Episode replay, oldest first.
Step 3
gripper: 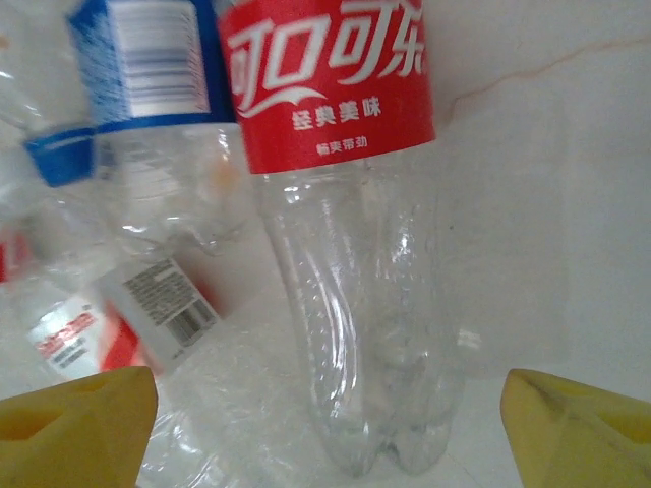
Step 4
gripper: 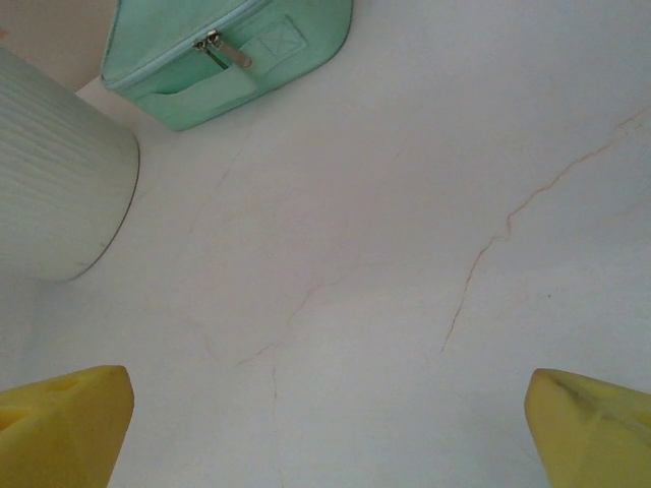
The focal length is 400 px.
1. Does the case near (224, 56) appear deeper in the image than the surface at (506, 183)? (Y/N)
Y
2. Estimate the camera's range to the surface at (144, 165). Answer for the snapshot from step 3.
13.8 centimetres
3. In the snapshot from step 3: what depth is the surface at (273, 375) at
21.4 centimetres
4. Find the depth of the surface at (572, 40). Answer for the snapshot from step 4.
24.2 centimetres
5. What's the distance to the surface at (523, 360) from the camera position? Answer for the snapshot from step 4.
20.4 centimetres
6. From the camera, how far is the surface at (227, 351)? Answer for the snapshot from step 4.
31.6 centimetres
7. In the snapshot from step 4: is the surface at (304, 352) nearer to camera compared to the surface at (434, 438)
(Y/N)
N
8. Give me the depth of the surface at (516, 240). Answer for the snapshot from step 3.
15.8 centimetres
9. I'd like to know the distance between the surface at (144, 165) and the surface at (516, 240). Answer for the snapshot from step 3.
14.3 centimetres
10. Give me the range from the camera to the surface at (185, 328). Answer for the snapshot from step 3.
17.3 centimetres
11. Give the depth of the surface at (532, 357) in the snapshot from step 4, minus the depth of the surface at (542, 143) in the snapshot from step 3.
5.7 centimetres
